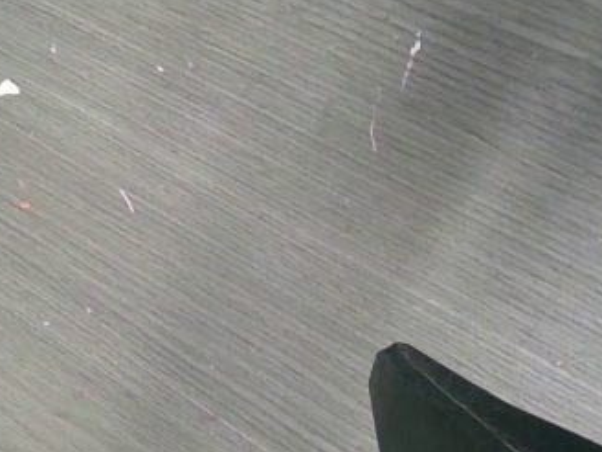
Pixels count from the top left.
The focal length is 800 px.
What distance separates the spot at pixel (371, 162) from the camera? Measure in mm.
Roughly 261 millimeters.

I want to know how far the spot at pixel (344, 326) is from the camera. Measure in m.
Estimated at 0.278 meters.

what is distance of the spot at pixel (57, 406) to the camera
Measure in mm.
It's 332 millimeters away.

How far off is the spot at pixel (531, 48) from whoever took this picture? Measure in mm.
Somewhere near 238 millimeters.

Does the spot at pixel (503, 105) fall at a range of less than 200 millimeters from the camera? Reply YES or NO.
NO

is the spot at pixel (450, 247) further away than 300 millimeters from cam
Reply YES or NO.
NO

